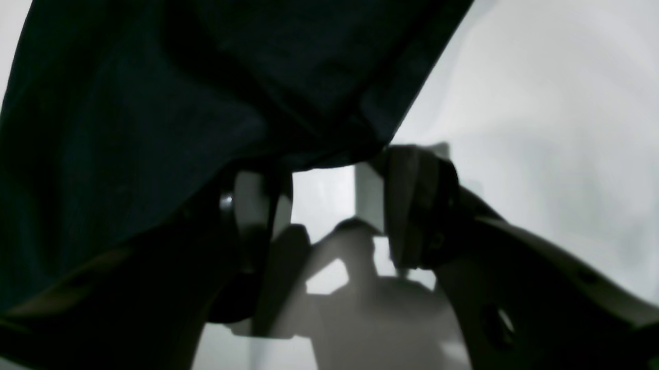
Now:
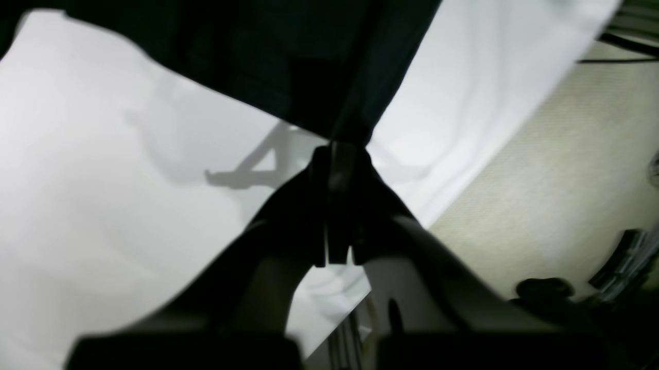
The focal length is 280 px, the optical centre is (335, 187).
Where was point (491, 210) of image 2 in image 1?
out of view
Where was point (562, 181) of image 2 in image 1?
out of view
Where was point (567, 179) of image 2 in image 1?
out of view
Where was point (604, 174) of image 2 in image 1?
out of view
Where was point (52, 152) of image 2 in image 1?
out of view
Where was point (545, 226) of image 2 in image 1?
out of view
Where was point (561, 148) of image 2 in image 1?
out of view
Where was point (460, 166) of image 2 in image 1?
out of view
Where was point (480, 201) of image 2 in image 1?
out of view
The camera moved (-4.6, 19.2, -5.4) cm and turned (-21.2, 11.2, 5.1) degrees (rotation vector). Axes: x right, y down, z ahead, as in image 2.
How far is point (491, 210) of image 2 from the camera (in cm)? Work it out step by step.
Match in image 1: out of view, so can't triangulate
Depth ≈ 124.0 cm
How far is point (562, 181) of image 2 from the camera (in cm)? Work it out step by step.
Match in image 1: out of view, so can't triangulate
Depth ≈ 117.1 cm
